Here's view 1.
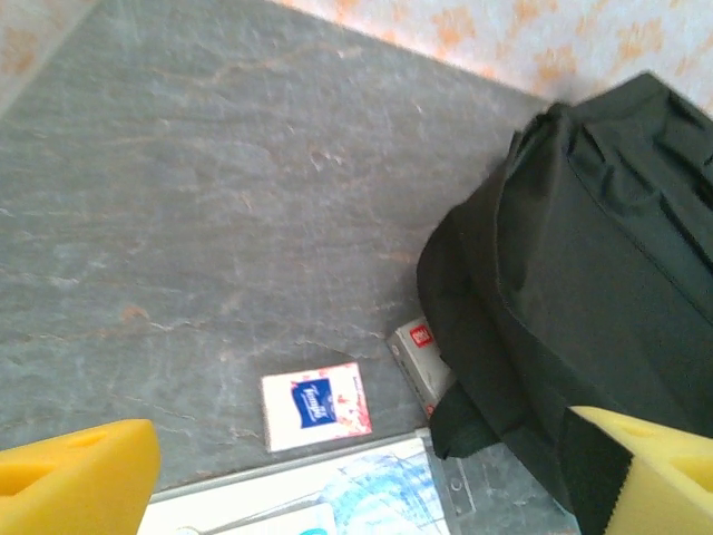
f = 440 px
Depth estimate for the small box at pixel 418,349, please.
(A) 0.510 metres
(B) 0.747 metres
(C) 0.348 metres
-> (C)
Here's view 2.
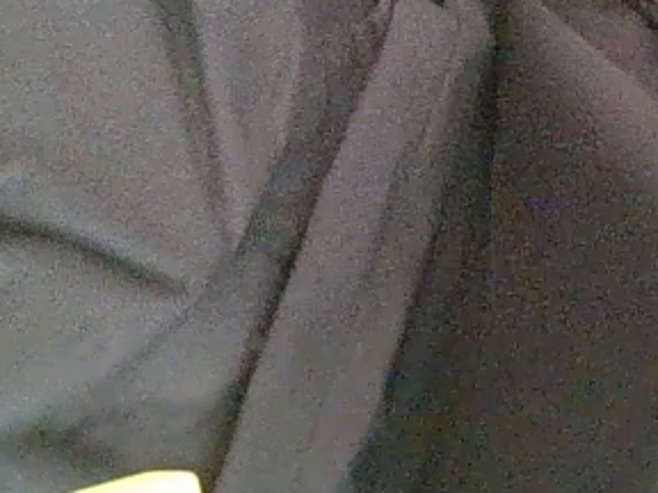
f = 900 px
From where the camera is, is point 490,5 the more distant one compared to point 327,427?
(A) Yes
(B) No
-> (A)
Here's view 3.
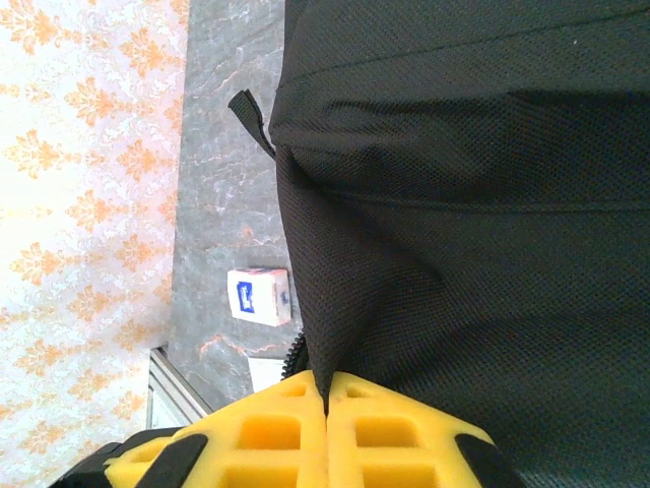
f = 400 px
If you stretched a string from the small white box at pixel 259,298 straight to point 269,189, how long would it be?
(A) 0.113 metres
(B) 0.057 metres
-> (A)
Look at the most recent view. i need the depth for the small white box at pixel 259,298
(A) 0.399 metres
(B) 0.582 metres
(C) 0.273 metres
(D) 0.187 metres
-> (A)
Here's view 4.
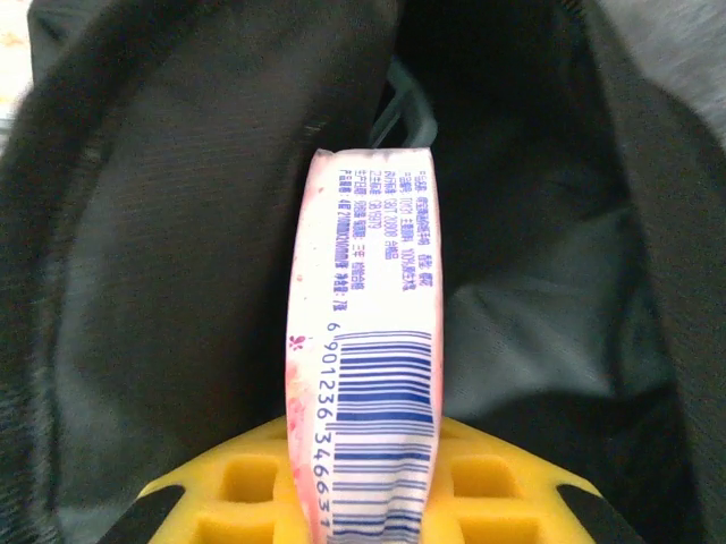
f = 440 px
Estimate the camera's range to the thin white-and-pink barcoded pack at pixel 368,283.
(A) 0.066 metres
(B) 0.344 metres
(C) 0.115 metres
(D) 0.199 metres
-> (A)
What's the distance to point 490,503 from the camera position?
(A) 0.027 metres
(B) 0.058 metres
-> (B)
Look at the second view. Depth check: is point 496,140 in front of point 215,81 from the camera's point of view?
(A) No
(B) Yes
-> (A)
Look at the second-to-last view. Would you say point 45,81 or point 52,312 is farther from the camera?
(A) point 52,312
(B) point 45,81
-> (A)
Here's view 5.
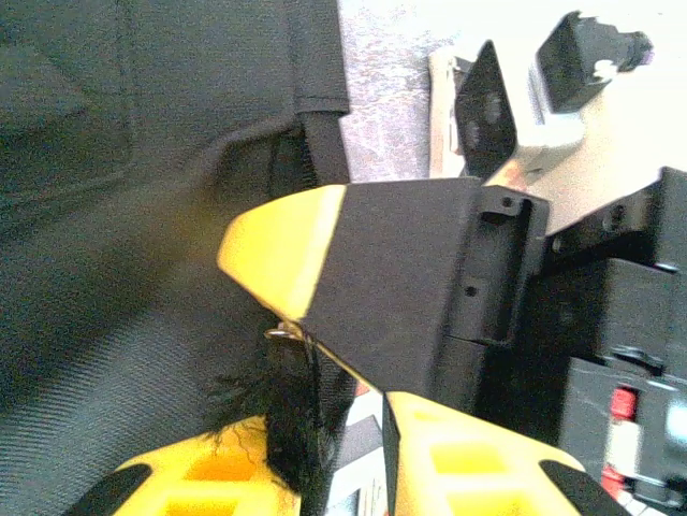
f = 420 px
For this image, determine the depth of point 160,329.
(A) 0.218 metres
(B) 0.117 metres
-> (B)
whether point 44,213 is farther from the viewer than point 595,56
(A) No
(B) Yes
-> (A)
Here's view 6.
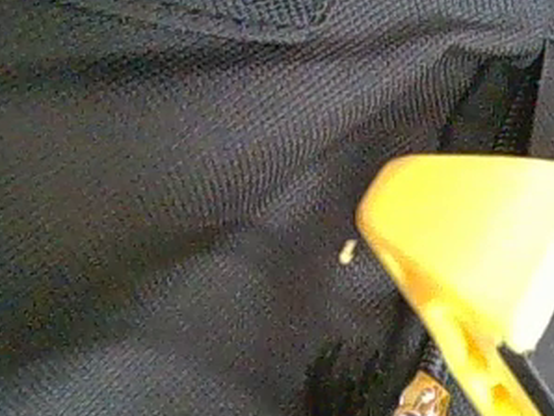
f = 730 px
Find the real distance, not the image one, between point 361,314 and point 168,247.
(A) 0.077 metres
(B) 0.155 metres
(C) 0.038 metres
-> (C)
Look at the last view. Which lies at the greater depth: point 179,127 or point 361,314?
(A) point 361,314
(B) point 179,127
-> (A)
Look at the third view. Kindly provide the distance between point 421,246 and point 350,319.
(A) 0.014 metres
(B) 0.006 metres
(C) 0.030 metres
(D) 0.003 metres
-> (C)
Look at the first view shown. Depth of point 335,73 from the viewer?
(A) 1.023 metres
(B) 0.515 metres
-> (B)
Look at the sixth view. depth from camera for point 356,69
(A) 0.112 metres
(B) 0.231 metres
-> (A)
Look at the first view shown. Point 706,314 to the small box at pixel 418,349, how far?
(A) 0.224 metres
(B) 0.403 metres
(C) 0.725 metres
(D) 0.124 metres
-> (A)
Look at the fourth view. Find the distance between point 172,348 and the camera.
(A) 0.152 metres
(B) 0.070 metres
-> (B)
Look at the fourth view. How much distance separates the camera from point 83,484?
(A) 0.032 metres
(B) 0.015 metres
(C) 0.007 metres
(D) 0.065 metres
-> (D)
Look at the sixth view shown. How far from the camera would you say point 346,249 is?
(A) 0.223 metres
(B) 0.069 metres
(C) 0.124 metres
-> (C)
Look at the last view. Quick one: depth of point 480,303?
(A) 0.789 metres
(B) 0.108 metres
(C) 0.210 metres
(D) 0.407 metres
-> (B)
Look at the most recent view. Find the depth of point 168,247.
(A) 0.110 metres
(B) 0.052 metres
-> (A)
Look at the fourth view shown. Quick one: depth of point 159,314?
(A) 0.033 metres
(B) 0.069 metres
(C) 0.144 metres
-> (B)
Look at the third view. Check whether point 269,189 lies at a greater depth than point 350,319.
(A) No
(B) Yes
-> (B)
